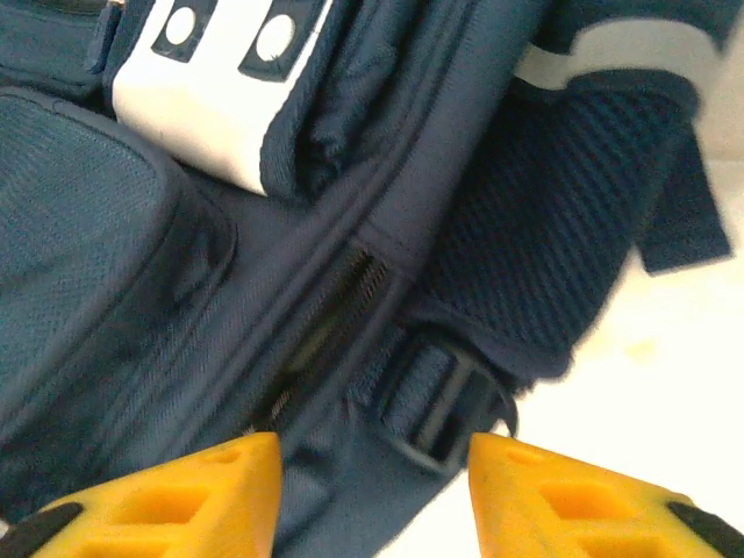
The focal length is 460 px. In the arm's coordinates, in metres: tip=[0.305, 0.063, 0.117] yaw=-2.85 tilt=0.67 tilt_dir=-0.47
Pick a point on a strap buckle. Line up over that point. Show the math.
Strap buckle: pixel (448, 401)
Spot straight below the gripper: (433, 417)
Offset right in the picture ≈ 0.003 m
Offset up in the picture ≈ 0.003 m
Picture right, in the arm's axes = (cos(yaw), sin(yaw)) = (cos(-2.85), sin(-2.85)) = (-0.958, -0.287)
Picture up, in the arm's axes = (-sin(yaw), cos(yaw)) = (0.287, -0.958)
Move = offset right * picture right + offset up * picture up = 0.003 * (-0.958, -0.287) + 0.003 * (0.287, -0.958) = (-0.002, -0.004) m
New position = tip + move = (0.305, 0.063) + (-0.002, -0.004) = (0.303, 0.059) m
Length of the move = sqrt((-0.002)^2 + (-0.004)^2) = 0.004 m
Lined up to begin with (within 0.02 m)? 0.004 < 0.02, so yes
